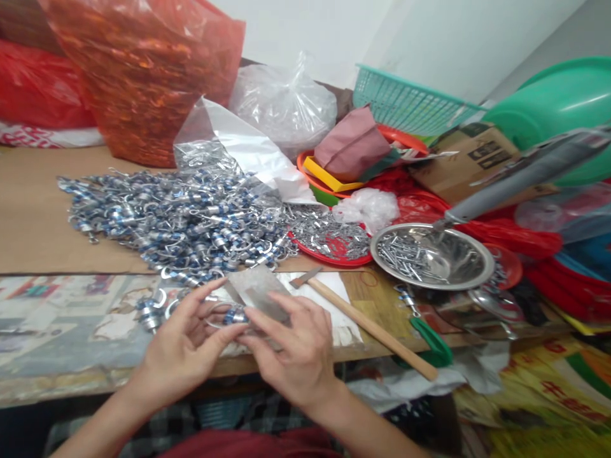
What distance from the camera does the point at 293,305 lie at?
0.218 m

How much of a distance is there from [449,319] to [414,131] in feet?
1.669

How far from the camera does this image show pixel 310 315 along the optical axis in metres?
0.221

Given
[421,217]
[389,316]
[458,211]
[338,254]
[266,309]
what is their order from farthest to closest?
[421,217]
[338,254]
[389,316]
[458,211]
[266,309]

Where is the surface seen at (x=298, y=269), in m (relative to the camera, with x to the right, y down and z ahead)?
(-0.015, 0.101, 0.380)

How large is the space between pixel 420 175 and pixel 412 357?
50.0 centimetres

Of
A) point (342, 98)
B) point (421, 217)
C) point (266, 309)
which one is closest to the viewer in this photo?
point (266, 309)

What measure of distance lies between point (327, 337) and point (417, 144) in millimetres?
546

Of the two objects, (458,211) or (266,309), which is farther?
(458,211)

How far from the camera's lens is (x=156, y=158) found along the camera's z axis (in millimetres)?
450

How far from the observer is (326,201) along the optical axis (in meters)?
0.771

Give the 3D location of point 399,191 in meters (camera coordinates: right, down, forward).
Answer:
(0.253, -0.135, 0.578)

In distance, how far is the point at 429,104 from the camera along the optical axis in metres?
0.388

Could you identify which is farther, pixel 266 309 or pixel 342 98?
pixel 342 98

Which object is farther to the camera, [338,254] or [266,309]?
[338,254]

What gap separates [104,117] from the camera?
14.27 inches

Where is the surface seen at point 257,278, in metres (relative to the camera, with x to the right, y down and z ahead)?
(-0.070, 0.095, 0.287)

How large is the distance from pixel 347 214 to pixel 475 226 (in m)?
0.312

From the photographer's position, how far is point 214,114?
36.5 cm

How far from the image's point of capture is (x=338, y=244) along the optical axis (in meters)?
0.475

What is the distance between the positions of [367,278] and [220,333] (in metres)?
0.322

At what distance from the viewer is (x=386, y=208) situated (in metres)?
0.525

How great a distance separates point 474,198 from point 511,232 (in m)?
0.324
